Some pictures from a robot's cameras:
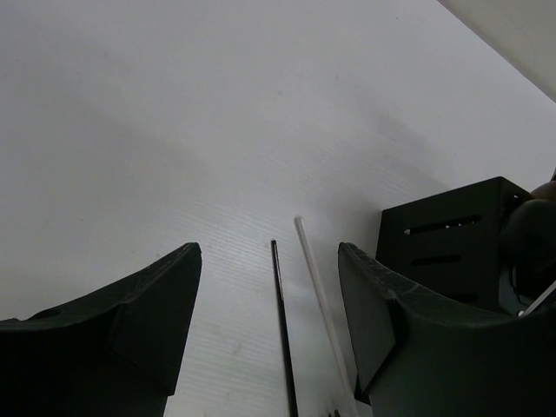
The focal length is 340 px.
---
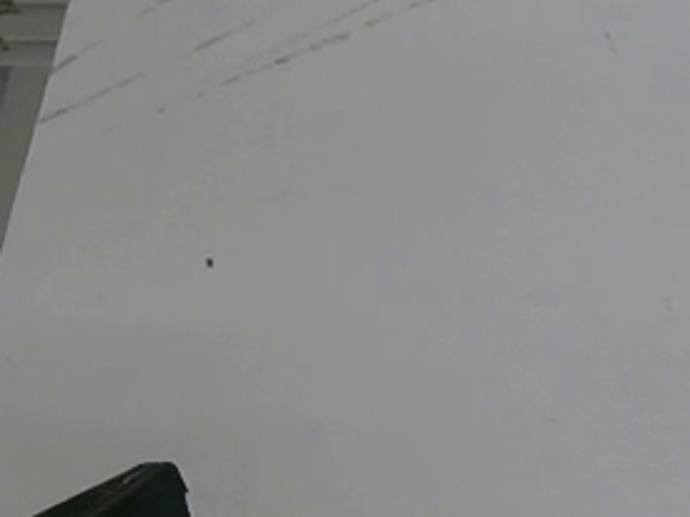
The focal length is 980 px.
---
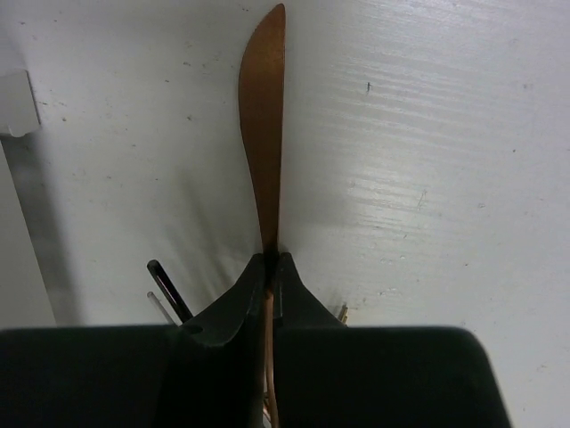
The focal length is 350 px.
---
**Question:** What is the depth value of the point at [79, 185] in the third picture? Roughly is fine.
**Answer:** Roughly 14 cm.

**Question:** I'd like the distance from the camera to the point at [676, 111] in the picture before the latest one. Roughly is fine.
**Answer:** 50 cm.

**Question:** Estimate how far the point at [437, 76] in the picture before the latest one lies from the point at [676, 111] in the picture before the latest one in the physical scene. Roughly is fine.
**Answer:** About 13 cm.

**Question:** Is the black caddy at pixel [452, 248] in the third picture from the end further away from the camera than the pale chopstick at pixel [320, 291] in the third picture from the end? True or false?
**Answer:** false

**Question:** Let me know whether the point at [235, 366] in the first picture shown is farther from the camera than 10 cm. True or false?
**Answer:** true

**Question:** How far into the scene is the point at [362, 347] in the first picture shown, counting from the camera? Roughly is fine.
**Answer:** Somewhere near 11 cm.

